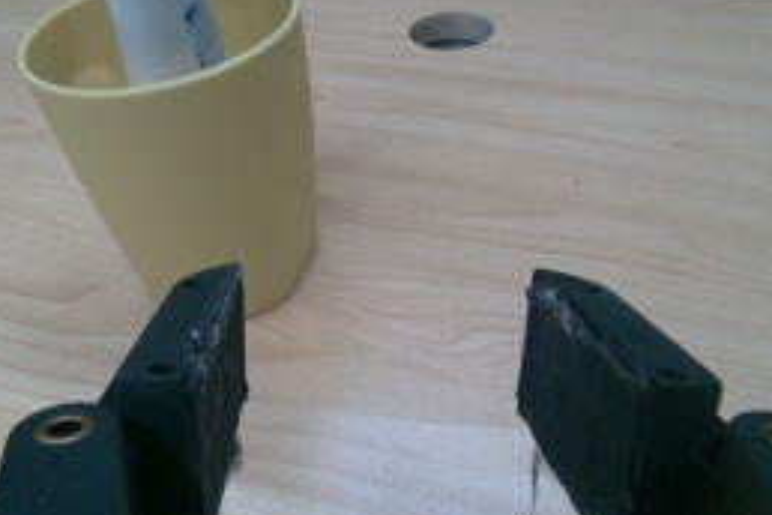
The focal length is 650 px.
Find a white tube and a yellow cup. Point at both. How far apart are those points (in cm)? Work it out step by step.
White tube: pixel (157, 1), depth ≈ 16.6 cm
Yellow cup: pixel (190, 148), depth ≈ 18.2 cm
Difference in the image plane ≈ 3.5 cm
Depth difference = 18.2 − 16.6 = 1.6 cm
Straight-line distance = √(difference in the image plane² + depth difference²) = √(3.5² + 1.6²) = 3.8 cm
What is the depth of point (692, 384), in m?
0.070
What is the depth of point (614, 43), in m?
0.355
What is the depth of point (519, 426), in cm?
20.2
